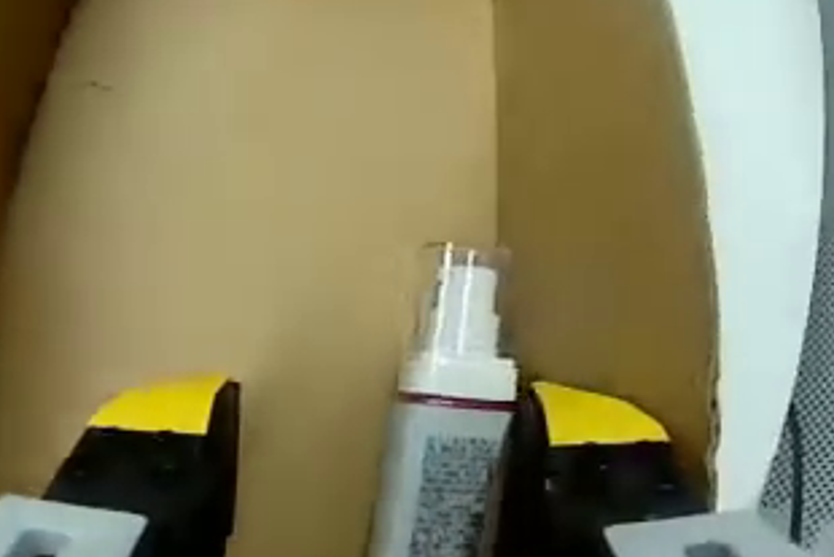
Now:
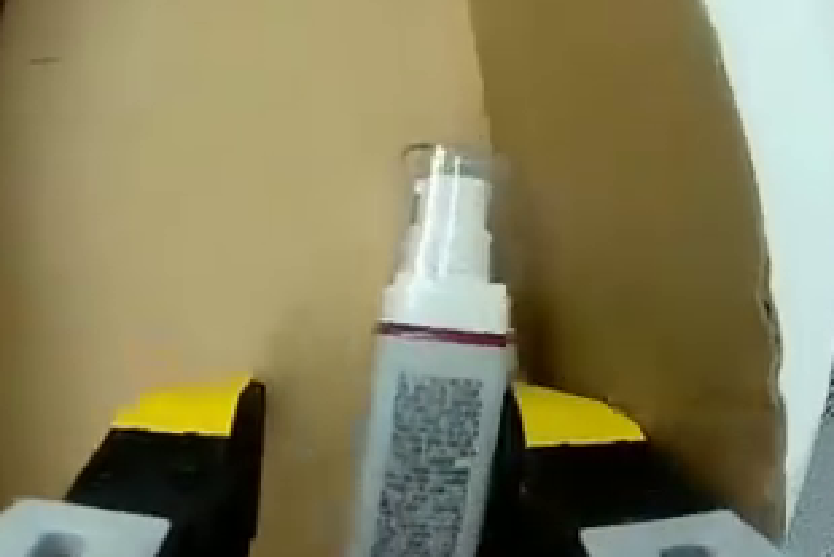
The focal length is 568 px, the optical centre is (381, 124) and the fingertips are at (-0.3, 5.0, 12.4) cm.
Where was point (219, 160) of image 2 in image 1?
[257, 210]
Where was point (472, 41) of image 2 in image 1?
[493, 144]
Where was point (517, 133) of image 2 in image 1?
[519, 226]
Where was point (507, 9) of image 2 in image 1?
[536, 122]
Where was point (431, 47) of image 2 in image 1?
[456, 140]
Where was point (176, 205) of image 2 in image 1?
[211, 245]
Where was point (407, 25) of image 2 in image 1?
[438, 118]
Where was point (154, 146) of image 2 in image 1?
[199, 188]
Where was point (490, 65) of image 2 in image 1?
[506, 168]
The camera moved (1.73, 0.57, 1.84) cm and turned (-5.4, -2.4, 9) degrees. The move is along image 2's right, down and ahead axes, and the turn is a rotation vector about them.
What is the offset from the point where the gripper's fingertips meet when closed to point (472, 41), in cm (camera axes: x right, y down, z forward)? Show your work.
Same point in image 1: (493, 144)
Lens distortion: small
With the camera's turn undone = (493, 144) rotated by (5.4, 2.4, -9) degrees = (516, 71)
Parallax in x = 516 - 472 = 44 px
Pixels from centre = 516 - 381 = 135 px
Depth = (focal length · move right - pixels from centre · move ahead) / parallax = (568 · 1.73 - 135 · 1.84) / 44 = (982.64 - 248.4) / 44 = 734.24 / 44 = 16.7 cm
Right of the camera = (x - centre x) · depth / focal length = (472 - 381) · 16.7 / 568 = 2.7 cm
Down from the camera = (y - centre y) · depth / focal length = (41 - 124) · 16.7 / 568 = -2.4 cm
From the fingertips = (right, down, depth) - fingertips = (2.7, -2.4, 16.7) - (-0.3, 5.0, 12.4) = (3.0, -7.4, 4.3) cm
Would the fingertips close on that exact spot? no
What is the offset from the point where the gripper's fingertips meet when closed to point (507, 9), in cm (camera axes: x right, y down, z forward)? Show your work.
Same point in image 1: (536, 122)
Lens distortion: small
With the camera's turn undone = (536, 122) rotated by (5.4, 2.4, -9) degrees = (556, 41)
Parallax in x = 556 - 507 = 49 px
Pixels from centre = 556 - 381 = 175 px
Depth = (focal length · move right - pixels from centre · move ahead) / parallax = (568 · 1.73 - 175 · 1.84) / 49 = (982.64 - 322) / 49 = 660.64 / 49 = 13.5 cm
Right of the camera = (x - centre x) · depth / focal length = (507 - 381) · 13.5 / 568 = 3.0 cm
Down from the camera = (y - centre y) · depth / focal length = (9 - 124) · 13.5 / 568 = -2.7 cm
From the fingertips = (right, down, depth) - fingertips = (3.0, -2.7, 13.5) - (-0.3, 5.0, 12.4) = (3.3, -7.7, 1.1) cm
Would the fingertips close on that exact spot? no
